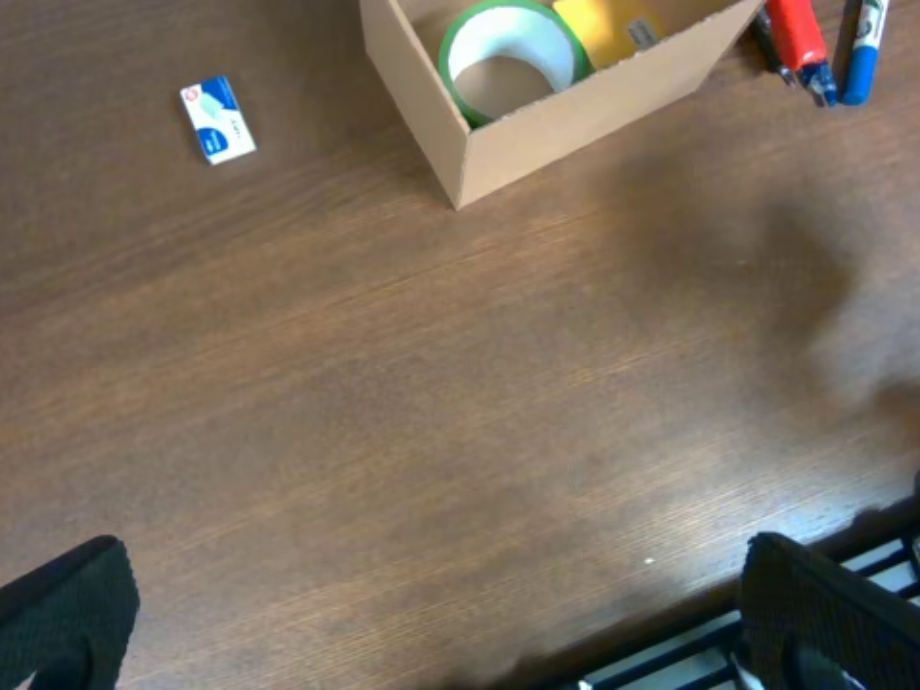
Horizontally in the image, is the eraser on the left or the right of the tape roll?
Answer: left
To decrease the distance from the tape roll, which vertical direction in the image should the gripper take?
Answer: up
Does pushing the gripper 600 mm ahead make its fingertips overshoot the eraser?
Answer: yes
